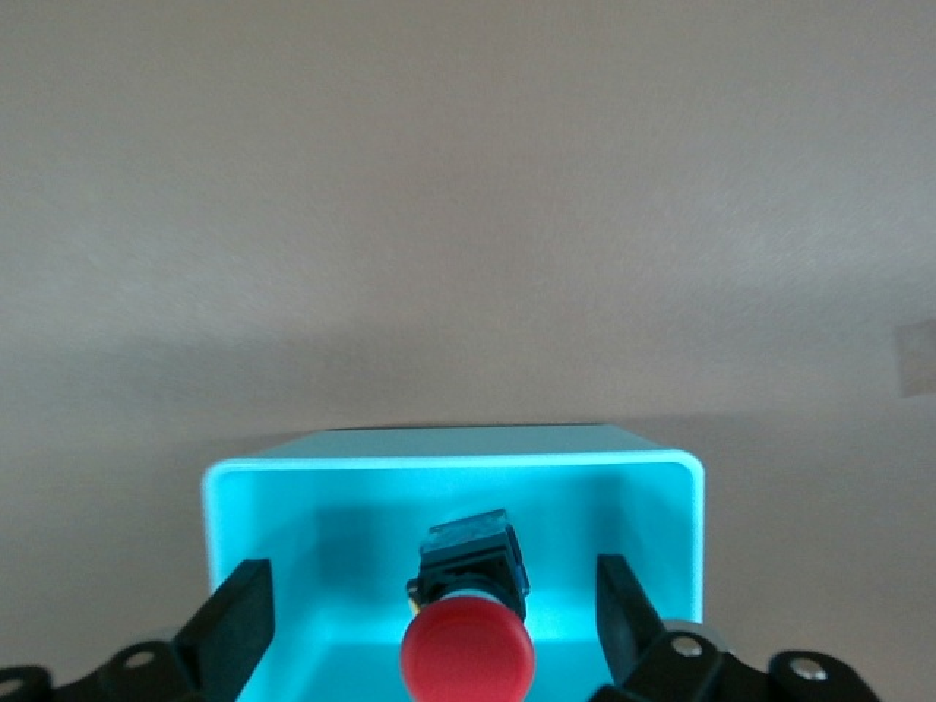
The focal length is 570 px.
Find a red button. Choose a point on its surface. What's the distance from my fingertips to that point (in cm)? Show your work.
Where the fingertips would meet: pixel (437, 571), depth ≈ 16.4 cm
Red button: pixel (465, 651), depth ≈ 15.5 cm
Forward = object depth - fingertip depth = 15.5 - 16.4 = -0.9 cm
Right of the fingertips ≈ 0.8 cm
Down from the fingertips ≈ 1.9 cm
Distance = √(forward² + right² + down²) = √((-0.9)² + 0.8² + 1.9²) = 2.2 cm
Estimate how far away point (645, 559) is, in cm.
19.8
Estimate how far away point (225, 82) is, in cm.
22.0
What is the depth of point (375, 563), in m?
0.236
